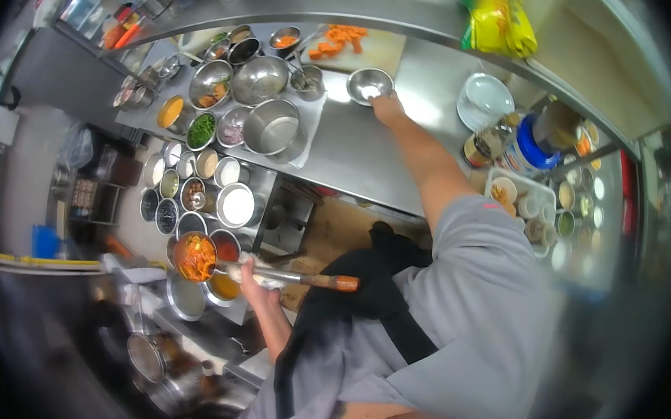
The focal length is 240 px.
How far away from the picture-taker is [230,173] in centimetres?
81.0

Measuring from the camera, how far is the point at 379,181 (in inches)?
30.25

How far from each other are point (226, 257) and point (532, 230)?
38.67 inches

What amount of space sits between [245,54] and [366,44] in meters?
0.559

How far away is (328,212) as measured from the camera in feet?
5.105

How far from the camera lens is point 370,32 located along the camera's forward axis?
783 millimetres

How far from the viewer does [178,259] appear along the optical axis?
0.570 m

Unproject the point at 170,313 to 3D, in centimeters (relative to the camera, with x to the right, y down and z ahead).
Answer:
(-87.2, 57.8, 96.2)

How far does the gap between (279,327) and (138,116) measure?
1.280m

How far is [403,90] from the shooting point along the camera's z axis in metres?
0.775

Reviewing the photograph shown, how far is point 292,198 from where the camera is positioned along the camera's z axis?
1.393 meters

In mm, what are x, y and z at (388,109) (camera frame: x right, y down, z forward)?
(156, -292, 645)

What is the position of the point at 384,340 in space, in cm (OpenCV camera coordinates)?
(4.9, 13.2, 21.2)

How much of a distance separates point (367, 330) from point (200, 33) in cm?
150.2

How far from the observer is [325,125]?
82.7 cm

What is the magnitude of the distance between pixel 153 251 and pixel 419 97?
2.332 meters

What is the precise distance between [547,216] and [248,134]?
3.220 ft

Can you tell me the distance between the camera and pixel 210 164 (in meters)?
0.859
